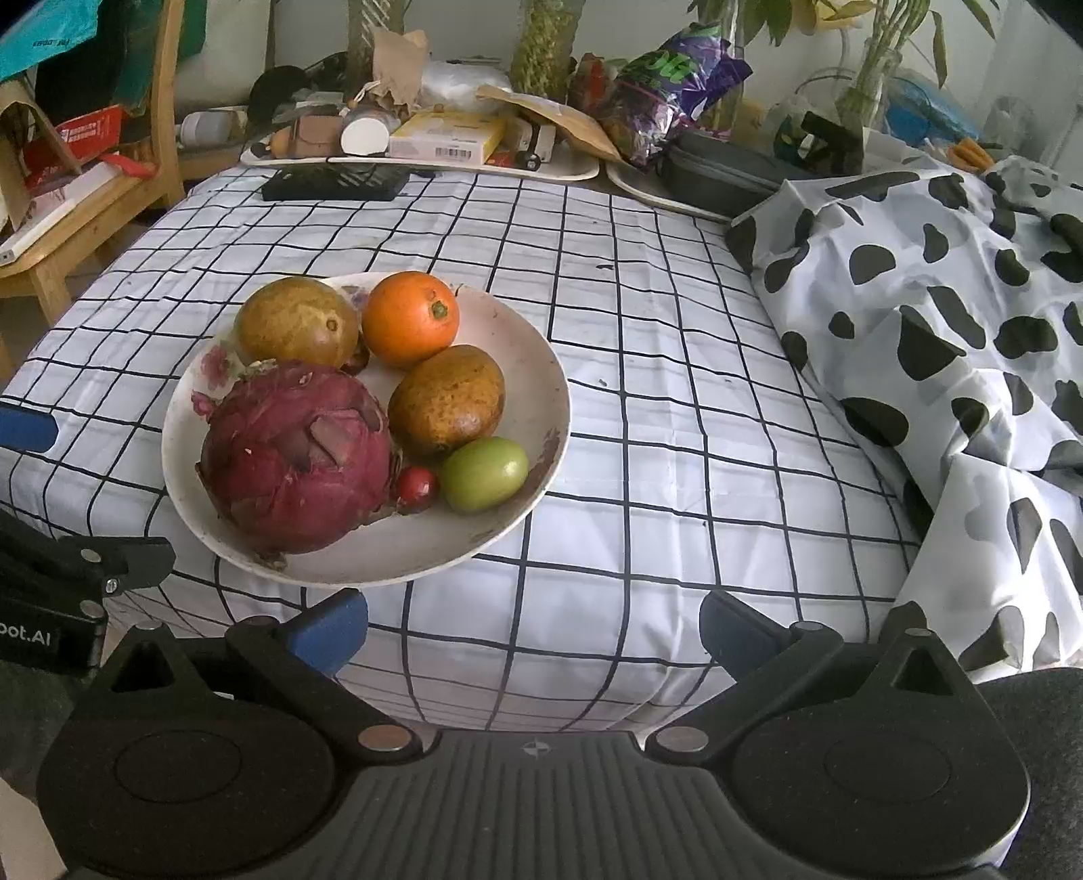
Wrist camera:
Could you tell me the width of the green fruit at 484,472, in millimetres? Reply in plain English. The width of the green fruit at 484,472 is 28 mm.
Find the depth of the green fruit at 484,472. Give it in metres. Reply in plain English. The estimated depth of the green fruit at 484,472 from the camera is 0.203 m.
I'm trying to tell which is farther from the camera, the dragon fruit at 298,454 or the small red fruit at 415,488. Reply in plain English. Of the two, the dragon fruit at 298,454 and the small red fruit at 415,488, the farther is the small red fruit.
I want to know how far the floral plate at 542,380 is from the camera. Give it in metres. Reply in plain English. Along the camera's viewing axis, the floral plate at 542,380 is 0.252 m out.
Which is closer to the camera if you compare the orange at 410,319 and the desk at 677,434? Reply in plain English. Checking the orange at 410,319 against the desk at 677,434, the one with less depth is the orange.
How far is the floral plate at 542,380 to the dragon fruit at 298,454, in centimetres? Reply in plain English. The distance from the floral plate at 542,380 to the dragon fruit at 298,454 is 13.4 cm.
